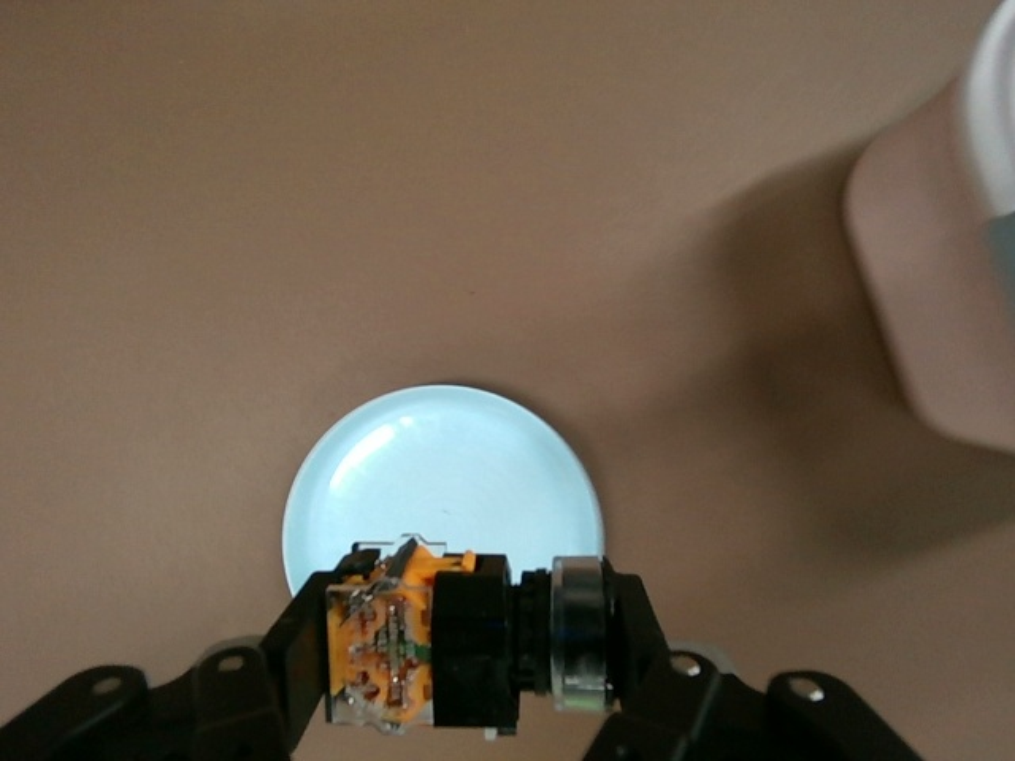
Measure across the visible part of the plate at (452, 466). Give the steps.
Real size ≈ 17.3 cm
Edge pixels: (291, 492), (587, 477)
Size in pixels = √((587 − 291)² + (492 − 477)²) = 296 px
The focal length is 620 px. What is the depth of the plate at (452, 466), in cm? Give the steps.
Depth = focal length × real size ÷ size in pixels = 620 × 17.3 ÷ 296 = 36.2 cm
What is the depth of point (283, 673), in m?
0.118
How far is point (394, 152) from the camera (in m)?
0.371
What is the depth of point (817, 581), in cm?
38.1
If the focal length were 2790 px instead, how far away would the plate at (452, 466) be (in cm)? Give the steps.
Depth = focal length × real size ÷ size in pixels = 2790 × 17.3 ÷ 296 = 163.1 cm
